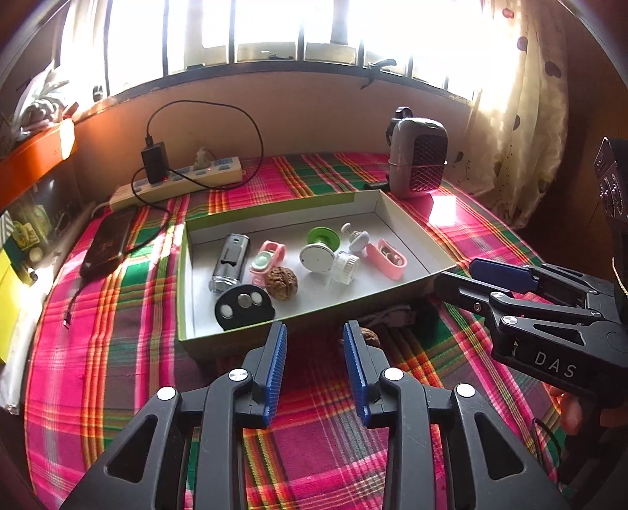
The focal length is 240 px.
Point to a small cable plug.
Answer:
[392,316]

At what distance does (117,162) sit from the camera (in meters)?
0.354

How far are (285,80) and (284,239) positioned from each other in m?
0.365

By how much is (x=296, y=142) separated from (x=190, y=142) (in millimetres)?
232

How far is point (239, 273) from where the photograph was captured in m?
0.205

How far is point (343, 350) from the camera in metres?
0.176

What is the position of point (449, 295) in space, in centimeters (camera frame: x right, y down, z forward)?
(8.3, 1.8, 13.0)

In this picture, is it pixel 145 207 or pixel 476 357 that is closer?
pixel 476 357

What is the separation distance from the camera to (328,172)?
430mm

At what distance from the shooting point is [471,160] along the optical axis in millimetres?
594

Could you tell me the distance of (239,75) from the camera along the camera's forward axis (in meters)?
0.345

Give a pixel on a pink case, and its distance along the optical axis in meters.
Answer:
(387, 257), 0.237 meters

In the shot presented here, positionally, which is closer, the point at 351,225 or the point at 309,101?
the point at 351,225

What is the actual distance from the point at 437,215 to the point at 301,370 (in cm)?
31.0

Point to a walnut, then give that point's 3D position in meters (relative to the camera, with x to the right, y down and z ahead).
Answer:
(281,277), at (-0.026, 0.008, 0.194)

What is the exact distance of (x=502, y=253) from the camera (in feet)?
0.915

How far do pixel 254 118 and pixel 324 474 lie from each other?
0.547 meters

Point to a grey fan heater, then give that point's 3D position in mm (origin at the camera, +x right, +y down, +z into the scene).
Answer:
[418, 159], at (155, -159, 309)

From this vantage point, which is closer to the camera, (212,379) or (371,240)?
(212,379)

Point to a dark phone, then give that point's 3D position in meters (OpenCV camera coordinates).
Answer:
[107, 243], at (-0.278, -0.031, 0.237)

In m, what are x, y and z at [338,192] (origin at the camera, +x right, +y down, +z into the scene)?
(0.040, -0.118, 0.368)

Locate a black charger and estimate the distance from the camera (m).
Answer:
[156,163], 0.319 m

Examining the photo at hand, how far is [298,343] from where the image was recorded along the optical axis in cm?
17.8
